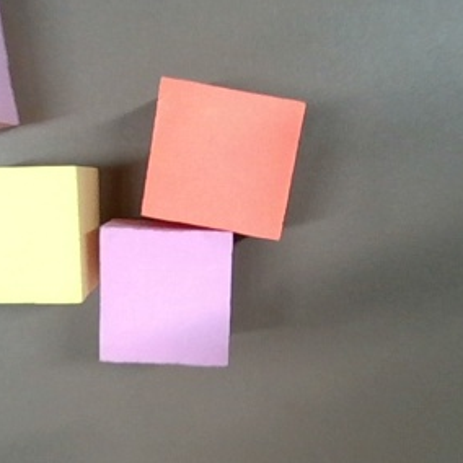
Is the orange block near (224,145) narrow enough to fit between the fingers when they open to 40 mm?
No
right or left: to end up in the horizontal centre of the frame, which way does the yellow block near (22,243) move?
right
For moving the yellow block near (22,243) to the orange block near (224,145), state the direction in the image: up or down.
up
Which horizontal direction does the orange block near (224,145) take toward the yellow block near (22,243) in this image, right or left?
left
